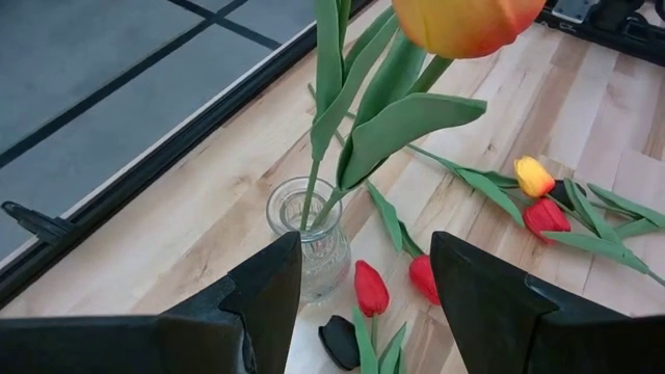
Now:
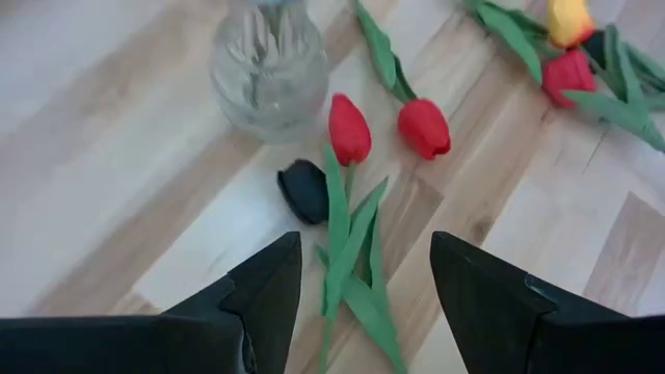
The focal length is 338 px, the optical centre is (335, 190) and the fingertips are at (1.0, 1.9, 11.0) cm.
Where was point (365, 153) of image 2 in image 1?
[384, 306]
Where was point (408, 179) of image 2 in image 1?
[424, 321]
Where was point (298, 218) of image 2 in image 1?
[337, 366]
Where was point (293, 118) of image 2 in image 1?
[328, 284]
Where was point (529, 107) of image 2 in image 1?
[520, 244]
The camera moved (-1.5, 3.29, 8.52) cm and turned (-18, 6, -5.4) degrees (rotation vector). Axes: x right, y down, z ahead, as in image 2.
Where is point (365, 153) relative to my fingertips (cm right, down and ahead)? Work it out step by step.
Same point in image 1: (384, 306)
Lens distortion: small
Corrected for the turn = (384, 306) rotated by (18, -6, 5.4) degrees = (341, 197)
Disparity in y = 197 - 153 = 44 px
Pixels from centre = 197 - 190 = 7 px
Depth = (focal length * move down - pixels from centre * move ahead) / disparity = (338 * 3.29 - 7 * 8.52) / 44 = (1112.02 - 59.64) / 44 = 1052.38 / 44 = 23.9 cm
Right of the camera = (x - centre x) * depth / focal length = (365 - 335) * 23.9 / 338 = 2.1 cm
Down from the camera = (y - centre y) * depth / focal length = (153 - 190) * 23.9 / 338 = -2.6 cm
From the fingertips = (right, down, depth) - fingertips = (2.1, -2.6, 23.9) - (1.0, 1.9, 11.0) = (1.1, -4.5, 12.9) cm
Between the fingers? no
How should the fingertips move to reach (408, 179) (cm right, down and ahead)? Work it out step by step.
Same point in image 1: (424, 321)
Lens distortion: small
Corrected for the turn = (424, 321) rotated by (18, -6, 5.4) degrees = (375, 213)
Disparity in y = 213 - 179 = 34 px
Pixels from centre = 213 - 190 = 23 px
Depth = (focal length * move down - pixels from centre * move ahead) / disparity = (338 * 3.29 - 23 * 8.52) / 34 = (1112.02 - 195.96) / 34 = 916.06 / 34 = 26.9 cm
Right of the camera = (x - centre x) * depth / focal length = (408 - 335) * 26.9 / 338 = 5.8 cm
Down from the camera = (y - centre y) * depth / focal length = (179 - 190) * 26.9 / 338 = -0.9 cm
From the fingertips = (right, down, depth) - fingertips = (5.8, -0.9, 26.9) - (1.0, 1.9, 11.0) = (4.8, -2.8, 15.9) cm
Between the fingers? no
